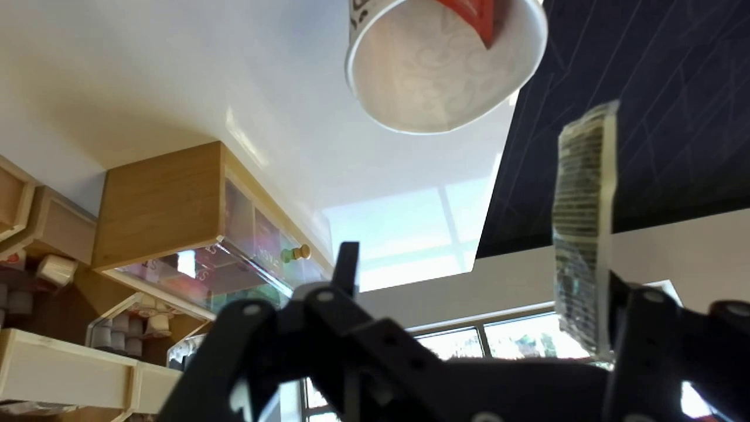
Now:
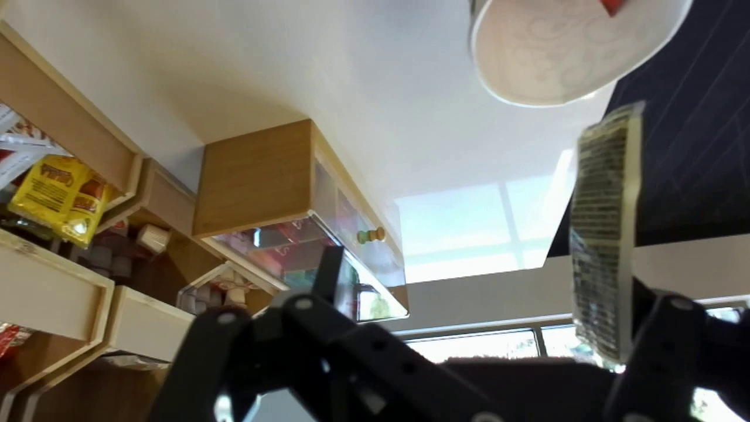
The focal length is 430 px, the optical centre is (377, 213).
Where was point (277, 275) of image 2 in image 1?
[197, 301]
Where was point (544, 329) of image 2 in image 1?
[486, 326]
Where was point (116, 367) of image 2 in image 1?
[13, 415]
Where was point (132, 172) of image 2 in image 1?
[21, 202]
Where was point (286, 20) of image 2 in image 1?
[180, 44]
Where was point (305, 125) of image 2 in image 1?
[214, 148]
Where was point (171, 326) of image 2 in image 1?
[78, 366]
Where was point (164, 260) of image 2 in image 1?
[72, 292]
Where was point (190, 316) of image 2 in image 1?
[98, 353]
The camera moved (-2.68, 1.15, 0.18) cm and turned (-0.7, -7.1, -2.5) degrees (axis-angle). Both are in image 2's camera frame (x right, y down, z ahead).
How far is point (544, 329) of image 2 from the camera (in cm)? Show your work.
Match in image 1: (486, 326)
Lens distortion: small
Corrected for the turn = (486, 326) rotated by (0.7, 7.1, 2.5) degrees = (539, 331)
Parallax in x = 539 − 544 = -5 px, too small to triangulate
Estimated depth ≈ 273.4 cm
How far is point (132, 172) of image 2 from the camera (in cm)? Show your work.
Match in image 1: (21, 202)
Lens distortion: small
Corrected for the turn = (21, 202) rotated by (0.7, 7.1, 2.5) degrees = (103, 185)
Parallax in x = 103 − 132 = -29 px
Pixels from centre = 103 − 377 = -274 px
Depth = (focal length × move right − pixels from centre × move ahead) ÷ parallax = (430 × (-2.68) − (-274) × 0.18) ÷ (-29) = (-1152.4 − (-49.32)) ÷ (-29) = -1103.08 ÷ (-29) = 38.0 cm
